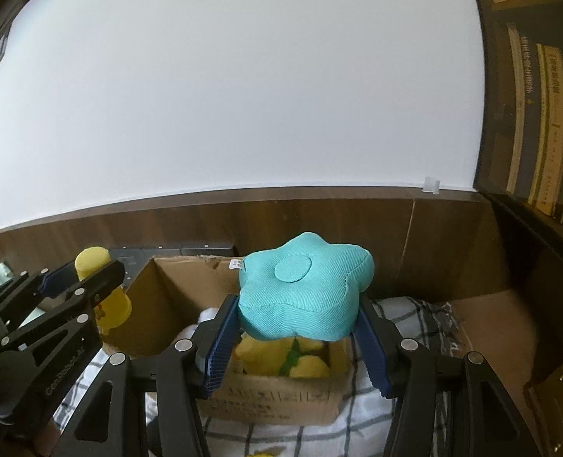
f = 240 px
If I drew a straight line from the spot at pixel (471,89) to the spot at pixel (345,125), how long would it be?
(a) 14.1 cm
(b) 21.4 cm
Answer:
b
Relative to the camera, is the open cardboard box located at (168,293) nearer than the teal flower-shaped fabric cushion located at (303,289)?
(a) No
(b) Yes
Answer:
a
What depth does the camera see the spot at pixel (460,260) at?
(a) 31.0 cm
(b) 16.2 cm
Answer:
a
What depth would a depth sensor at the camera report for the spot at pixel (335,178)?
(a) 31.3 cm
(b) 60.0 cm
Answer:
a
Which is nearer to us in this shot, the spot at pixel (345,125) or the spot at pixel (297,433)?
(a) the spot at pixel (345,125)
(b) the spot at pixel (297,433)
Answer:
b
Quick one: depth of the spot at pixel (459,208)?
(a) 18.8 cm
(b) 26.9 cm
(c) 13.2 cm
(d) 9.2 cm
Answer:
b
